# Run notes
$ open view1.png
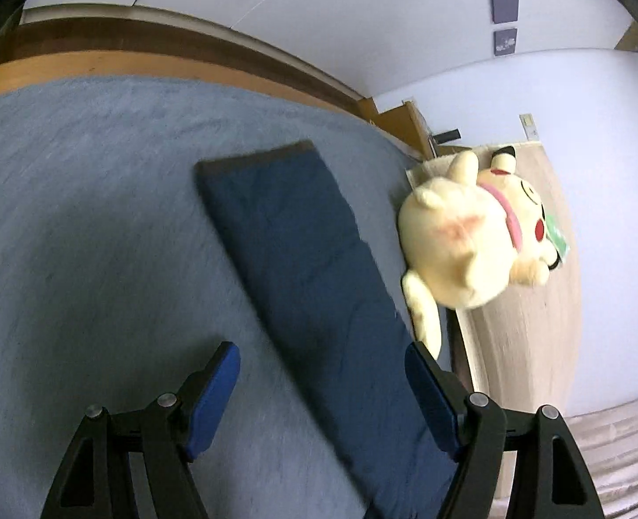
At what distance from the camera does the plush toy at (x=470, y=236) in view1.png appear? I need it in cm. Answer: 29.2
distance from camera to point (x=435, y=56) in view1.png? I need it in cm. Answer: 107.3
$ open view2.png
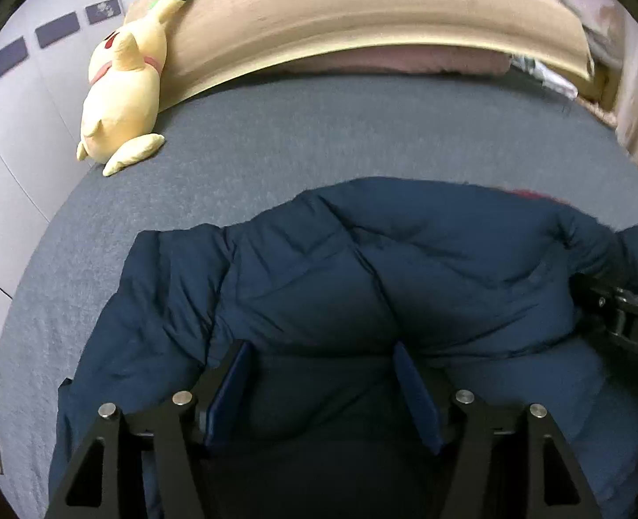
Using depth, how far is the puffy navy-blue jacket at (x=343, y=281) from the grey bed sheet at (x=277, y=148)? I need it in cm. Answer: 21.6
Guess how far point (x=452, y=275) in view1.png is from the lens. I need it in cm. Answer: 30.0
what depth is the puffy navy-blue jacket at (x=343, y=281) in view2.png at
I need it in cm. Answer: 12.6
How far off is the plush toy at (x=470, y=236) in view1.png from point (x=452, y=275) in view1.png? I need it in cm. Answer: 5.4
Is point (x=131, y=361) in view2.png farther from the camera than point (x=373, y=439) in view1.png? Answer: no
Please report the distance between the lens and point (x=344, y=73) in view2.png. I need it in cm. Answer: 41.5
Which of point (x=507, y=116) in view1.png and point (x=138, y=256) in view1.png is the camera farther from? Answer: point (x=507, y=116) in view1.png
